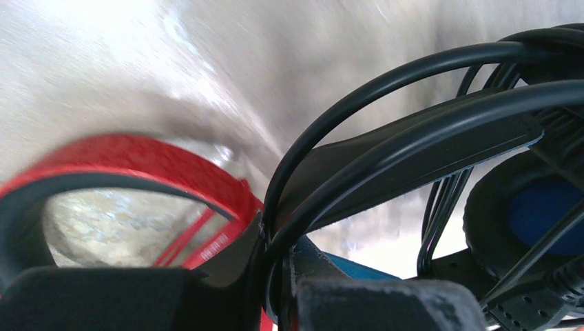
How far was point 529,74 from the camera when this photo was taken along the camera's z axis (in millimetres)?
103

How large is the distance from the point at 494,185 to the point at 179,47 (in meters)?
0.207

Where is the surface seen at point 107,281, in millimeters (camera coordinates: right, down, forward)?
(-22, 13, 34)

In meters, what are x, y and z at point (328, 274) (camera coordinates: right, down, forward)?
(0.008, 0.028, 0.079)

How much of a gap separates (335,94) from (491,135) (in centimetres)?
9.5

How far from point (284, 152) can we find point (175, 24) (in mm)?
93

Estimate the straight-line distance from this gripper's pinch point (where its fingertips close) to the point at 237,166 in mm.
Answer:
59

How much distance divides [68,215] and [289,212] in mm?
161

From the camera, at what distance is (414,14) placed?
0.156 m

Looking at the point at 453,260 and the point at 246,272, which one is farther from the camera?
the point at 453,260

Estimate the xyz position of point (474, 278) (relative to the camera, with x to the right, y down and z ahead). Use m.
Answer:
(0.114, 0.071, 0.187)

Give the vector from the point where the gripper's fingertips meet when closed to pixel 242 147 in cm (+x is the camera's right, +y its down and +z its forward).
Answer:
(-2.6, -3.8, 3.6)

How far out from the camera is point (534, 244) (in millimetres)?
169

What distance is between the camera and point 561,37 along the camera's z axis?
0.090 m

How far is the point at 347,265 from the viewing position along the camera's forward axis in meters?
0.169

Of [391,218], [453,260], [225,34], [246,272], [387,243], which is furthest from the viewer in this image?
[387,243]

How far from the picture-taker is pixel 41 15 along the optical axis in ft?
0.412

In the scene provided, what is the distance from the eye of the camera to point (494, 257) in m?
0.178

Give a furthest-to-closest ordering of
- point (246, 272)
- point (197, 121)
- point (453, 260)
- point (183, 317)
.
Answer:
point (453, 260), point (197, 121), point (246, 272), point (183, 317)

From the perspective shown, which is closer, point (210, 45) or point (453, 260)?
point (210, 45)

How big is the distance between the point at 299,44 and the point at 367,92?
0.203 feet

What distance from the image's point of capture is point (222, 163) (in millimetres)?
188

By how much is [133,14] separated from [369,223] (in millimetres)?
217

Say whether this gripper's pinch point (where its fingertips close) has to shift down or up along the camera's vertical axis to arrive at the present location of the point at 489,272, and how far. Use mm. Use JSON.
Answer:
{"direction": "down", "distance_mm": 39}

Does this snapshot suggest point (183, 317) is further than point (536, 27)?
No

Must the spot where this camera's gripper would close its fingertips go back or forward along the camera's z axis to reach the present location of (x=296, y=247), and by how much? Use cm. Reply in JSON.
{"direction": "back", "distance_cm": 4.5}

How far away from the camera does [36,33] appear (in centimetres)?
12.9
